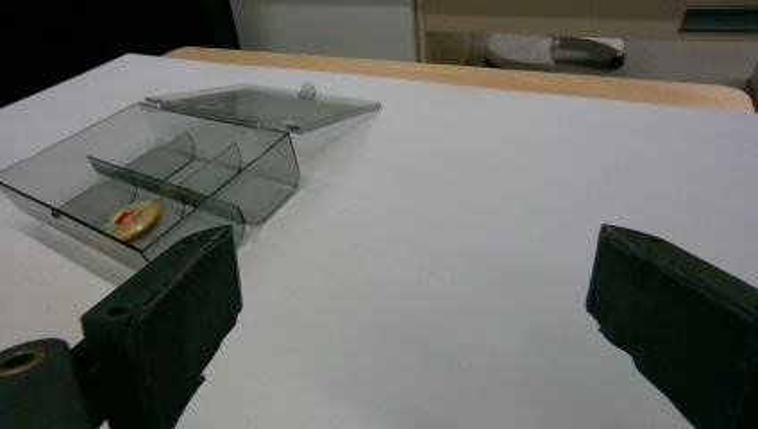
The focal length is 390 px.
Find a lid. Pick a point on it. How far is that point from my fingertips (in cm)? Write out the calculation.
Where the fingertips would meet: at (408, 244), depth ≈ 11.2 cm
Lid: at (254, 106), depth ≈ 39.4 cm
Ahead = object depth - fingertip depth = 39.4 - 11.2 = 28.2 cm
Right of the fingertips ≈ -13.4 cm
Down from the fingertips ≈ -11.9 cm
Total distance = √(ahead² + right² + down²) = √(28.2² + (-13.4)² + (-11.9)²) = 33.4 cm
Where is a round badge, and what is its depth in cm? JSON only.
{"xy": [129, 220], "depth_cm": 27.8}
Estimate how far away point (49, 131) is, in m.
0.43
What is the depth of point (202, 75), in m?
0.50
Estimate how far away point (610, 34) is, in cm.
121.9
